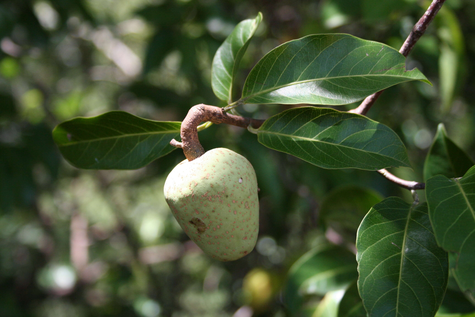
Q1. Taking pixel (213,218) as the reference, how far behind it is pixel (439,161) in depth?
A1. 11.2 centimetres.

Q2. Taking the brown-speckled fruit at (216,203) as the reference, how far behind it is pixel (96,135) in depth?
A2. 5.7 centimetres.

Q3. How far does the green leaf at (326,71) lie from the point of view of this shot?
A3. 28.4 centimetres.

Q4. Please report the distance between the lens and pixel (294,129).
A4. 29.1 centimetres.

